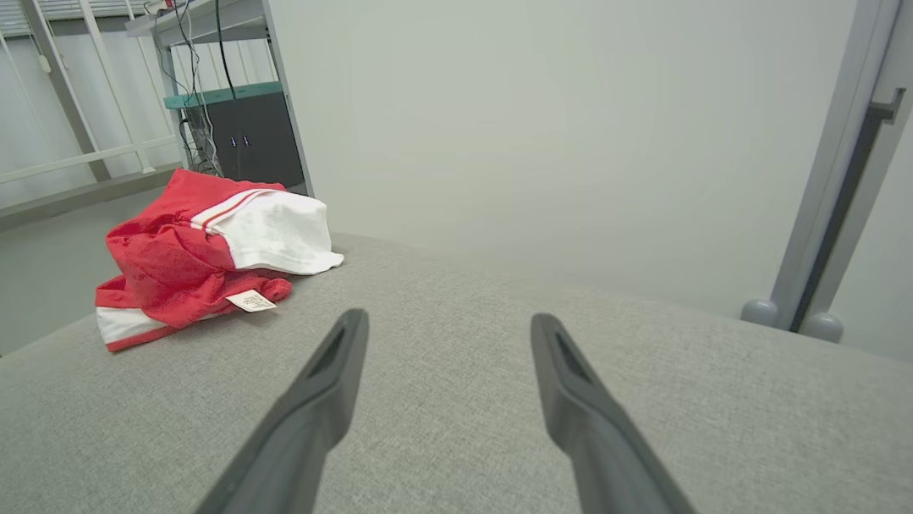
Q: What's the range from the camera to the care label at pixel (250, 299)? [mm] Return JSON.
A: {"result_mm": 341}
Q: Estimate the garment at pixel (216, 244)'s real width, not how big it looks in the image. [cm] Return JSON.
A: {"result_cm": 20}
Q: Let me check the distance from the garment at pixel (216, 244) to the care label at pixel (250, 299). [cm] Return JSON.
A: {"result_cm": 5}
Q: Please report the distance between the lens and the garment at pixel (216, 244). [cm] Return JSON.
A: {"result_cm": 34}
